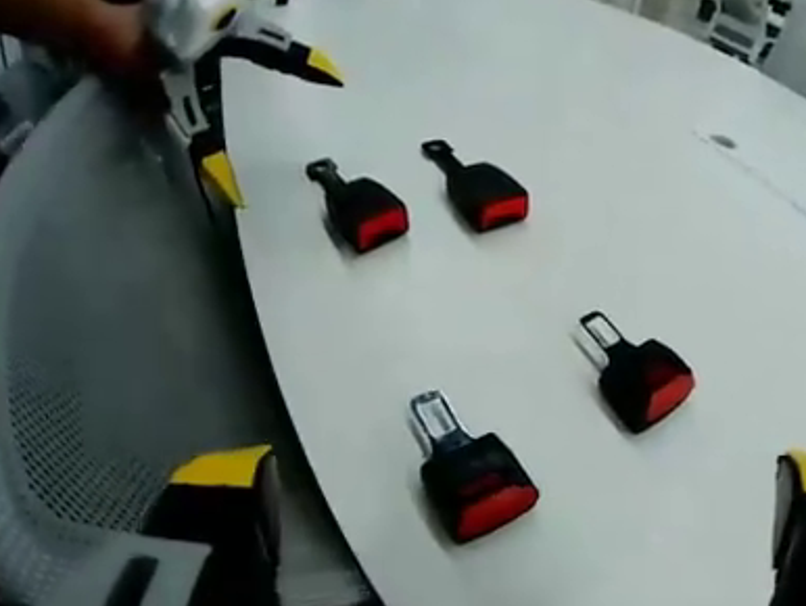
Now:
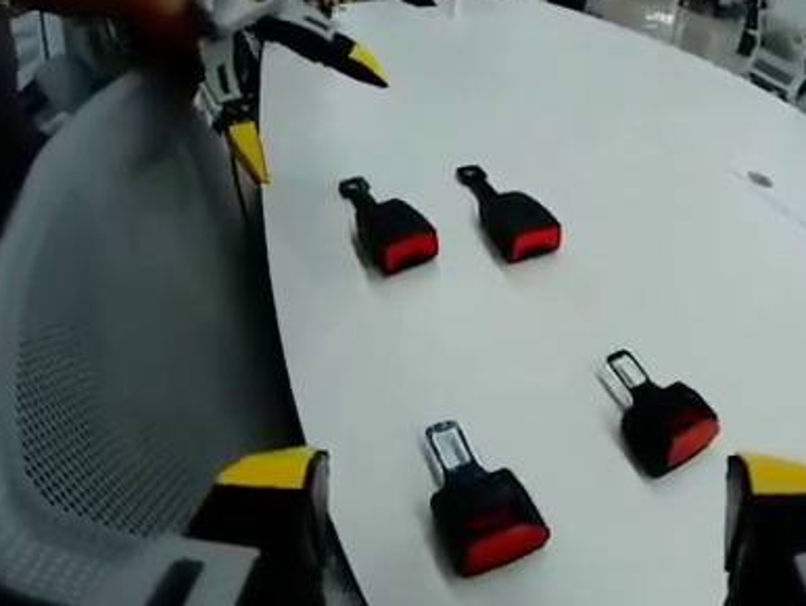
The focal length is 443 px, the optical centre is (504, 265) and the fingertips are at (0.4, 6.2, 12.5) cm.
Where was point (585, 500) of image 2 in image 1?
[571, 460]
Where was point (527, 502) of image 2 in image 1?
[515, 465]
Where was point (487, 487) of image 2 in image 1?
[475, 454]
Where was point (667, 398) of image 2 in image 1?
[642, 355]
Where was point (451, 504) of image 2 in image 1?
[441, 472]
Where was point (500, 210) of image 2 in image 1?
[467, 181]
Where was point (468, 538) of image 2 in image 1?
[461, 504]
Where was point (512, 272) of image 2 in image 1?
[482, 242]
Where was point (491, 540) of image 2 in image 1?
[483, 505]
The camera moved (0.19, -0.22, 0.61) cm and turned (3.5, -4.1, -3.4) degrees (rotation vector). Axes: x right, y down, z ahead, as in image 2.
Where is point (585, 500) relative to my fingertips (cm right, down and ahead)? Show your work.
In image 1: (571, 460)
Lens distortion: too large to triangulate
Depth by eye ≈ 22.1 cm
Right of the camera ≈ 4.5 cm
Down from the camera ≈ 13.2 cm
From the fingertips = (right, down, depth) - fingertips = (4.5, 13.2, 22.1) - (0.4, 6.2, 12.5) = (4.1, 7.0, 9.6) cm
Between the fingers? no
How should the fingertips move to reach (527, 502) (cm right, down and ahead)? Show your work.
In image 1: (515, 465)
Lens distortion: too large to triangulate
Depth by eye ≈ 19.7 cm
Right of the camera ≈ 1.1 cm
Down from the camera ≈ 11.8 cm
From the fingertips = (right, down, depth) - fingertips = (1.1, 11.8, 19.7) - (0.4, 6.2, 12.5) = (0.7, 5.6, 7.2) cm
Between the fingers? no
